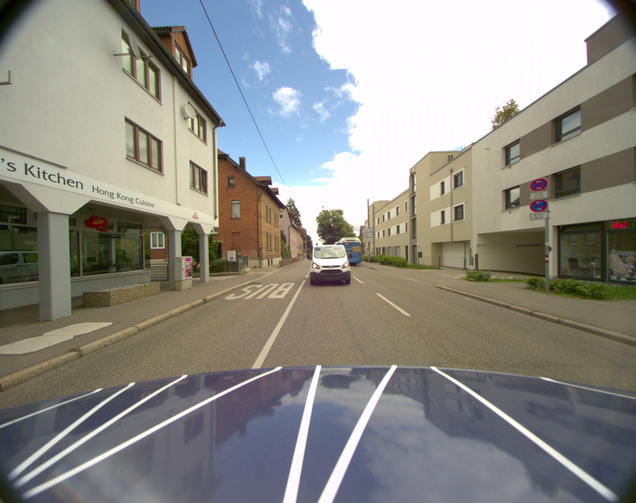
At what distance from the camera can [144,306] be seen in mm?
7119

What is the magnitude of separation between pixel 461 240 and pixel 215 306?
1963cm

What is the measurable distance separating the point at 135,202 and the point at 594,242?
2047 cm

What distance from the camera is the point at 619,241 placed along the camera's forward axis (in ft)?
36.9

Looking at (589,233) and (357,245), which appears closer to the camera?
(589,233)

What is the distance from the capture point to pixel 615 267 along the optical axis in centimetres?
928

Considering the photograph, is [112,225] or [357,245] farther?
[357,245]

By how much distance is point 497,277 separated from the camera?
13.5m

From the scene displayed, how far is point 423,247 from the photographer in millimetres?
25917

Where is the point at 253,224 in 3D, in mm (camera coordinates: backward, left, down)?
(-23255, 6901, -3109)

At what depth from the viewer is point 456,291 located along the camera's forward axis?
896 centimetres

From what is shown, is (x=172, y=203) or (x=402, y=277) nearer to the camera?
(x=172, y=203)

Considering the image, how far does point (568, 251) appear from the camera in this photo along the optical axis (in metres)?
11.5

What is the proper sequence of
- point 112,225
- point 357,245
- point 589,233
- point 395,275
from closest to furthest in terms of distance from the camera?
1. point 112,225
2. point 589,233
3. point 395,275
4. point 357,245

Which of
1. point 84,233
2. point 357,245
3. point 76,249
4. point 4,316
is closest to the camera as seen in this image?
point 4,316

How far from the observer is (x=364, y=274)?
16.7m

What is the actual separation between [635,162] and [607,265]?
4.06m

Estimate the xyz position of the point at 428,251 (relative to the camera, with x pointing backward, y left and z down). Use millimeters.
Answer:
(-24778, -12155, -327)

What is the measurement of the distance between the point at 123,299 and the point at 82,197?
123 inches

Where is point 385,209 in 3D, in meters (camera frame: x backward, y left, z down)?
(-40.79, -12.10, -8.09)

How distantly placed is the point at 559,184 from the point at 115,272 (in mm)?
21652

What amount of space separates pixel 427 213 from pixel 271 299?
22294mm

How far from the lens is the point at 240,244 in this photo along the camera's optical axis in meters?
23.4
